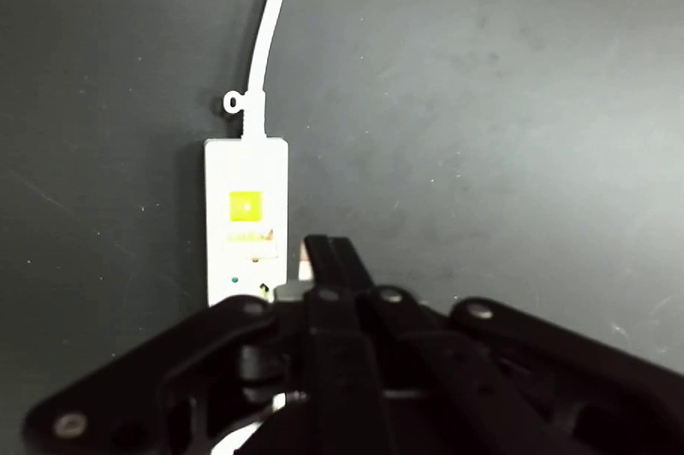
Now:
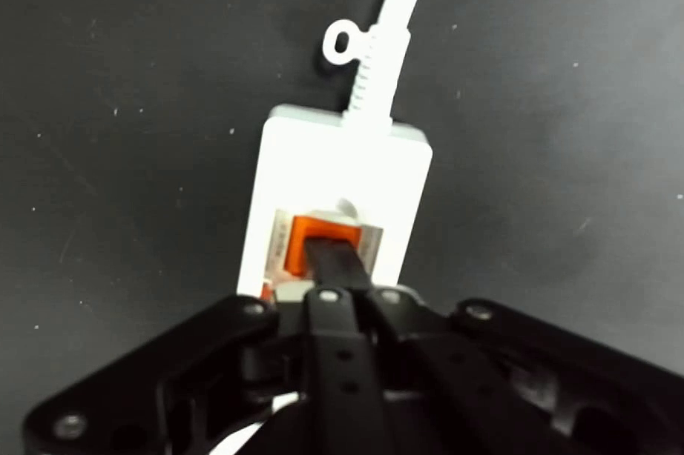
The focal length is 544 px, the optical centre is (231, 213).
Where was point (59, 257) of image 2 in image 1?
[122, 305]
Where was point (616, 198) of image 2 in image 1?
[407, 189]
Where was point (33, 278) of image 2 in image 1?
[106, 324]
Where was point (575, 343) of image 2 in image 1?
on the gripper
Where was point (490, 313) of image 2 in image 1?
on the gripper
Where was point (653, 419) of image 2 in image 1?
on the gripper
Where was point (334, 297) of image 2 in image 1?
on the gripper
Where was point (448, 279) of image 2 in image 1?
hidden
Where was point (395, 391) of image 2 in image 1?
on the gripper
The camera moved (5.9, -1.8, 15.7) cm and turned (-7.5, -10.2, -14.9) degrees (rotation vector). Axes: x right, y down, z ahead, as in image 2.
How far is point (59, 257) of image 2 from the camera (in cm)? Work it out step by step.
Match in image 1: (122, 305)
Lens distortion: small
Corrected for the turn = (122, 305) rotated by (7.5, 10.2, 14.9) degrees = (210, 215)
Parallax in x = 210 - 59 = 151 px
Pixels from centre = 210 - 231 = -21 px
Depth = (focal length * move right - pixels from centre * move ahead) / parallax = (544 * 5.9 - (-21) * 15.7) / 151 = (3209.6 - (-329.7)) / 151 = 3539.3 / 151 = 23.4 cm
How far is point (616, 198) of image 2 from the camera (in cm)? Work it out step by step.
Match in image 1: (407, 189)
Lens distortion: small
Corrected for the turn = (407, 189) rotated by (7.5, 10.2, 14.9) degrees = (533, 177)
Parallax in x = 533 - 616 = -83 px
Pixels from centre = 533 - 231 = 302 px
Depth = (focal length * move right - pixels from centre * move ahead) / parallax = (544 * 5.9 - 302 * 15.7) / (-83) = (3209.6 - 4741.4) / (-83) = -1531.8 / (-83) = 18.5 cm
